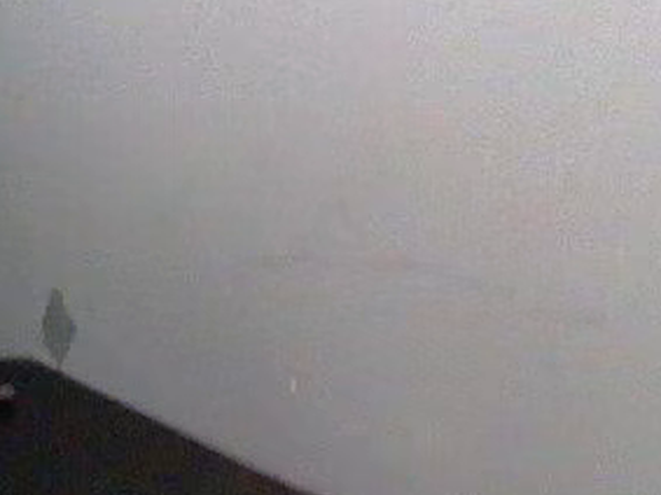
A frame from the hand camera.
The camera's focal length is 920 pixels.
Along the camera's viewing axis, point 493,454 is 514 millimetres out.
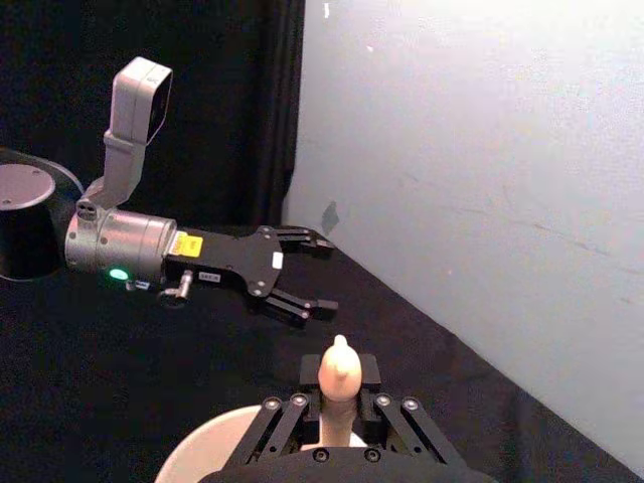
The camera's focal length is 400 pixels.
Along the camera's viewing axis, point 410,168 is 606 millimetres out.
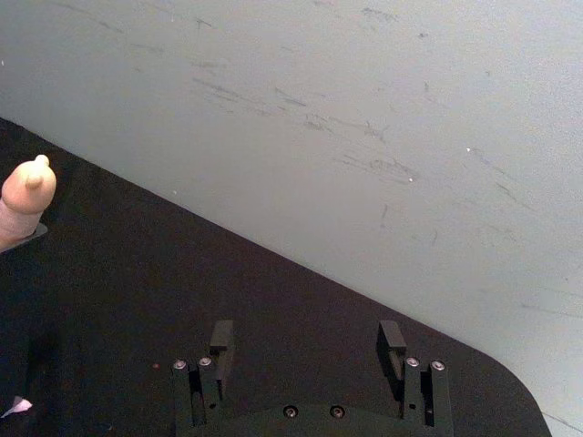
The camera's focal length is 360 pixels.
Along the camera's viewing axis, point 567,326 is 390 millimetres out.
